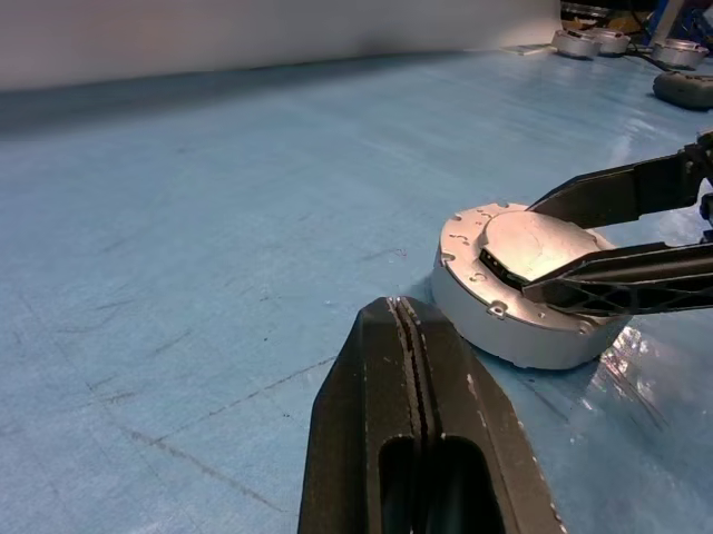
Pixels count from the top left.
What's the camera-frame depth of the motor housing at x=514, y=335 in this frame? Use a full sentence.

The camera is separated from the motor housing at x=514, y=335 by 0.184 metres.

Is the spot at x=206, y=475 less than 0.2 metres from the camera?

Yes

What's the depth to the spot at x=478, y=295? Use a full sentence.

In this image, the depth of the spot at x=478, y=295 is roughly 0.188 metres.

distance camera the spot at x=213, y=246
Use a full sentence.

The distance from the camera to the spot at x=213, y=246 is 0.250 metres.

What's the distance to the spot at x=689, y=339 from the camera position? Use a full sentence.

The camera sees the spot at x=689, y=339 at a depth of 0.220 metres.

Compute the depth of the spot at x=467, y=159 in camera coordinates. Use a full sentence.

The estimated depth of the spot at x=467, y=159 from the camera is 0.388 metres.

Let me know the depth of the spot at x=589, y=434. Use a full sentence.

The z-distance from the camera to the spot at x=589, y=434 is 0.170 metres.

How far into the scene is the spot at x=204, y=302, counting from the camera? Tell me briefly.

The spot at x=204, y=302 sits 0.211 metres from the camera.

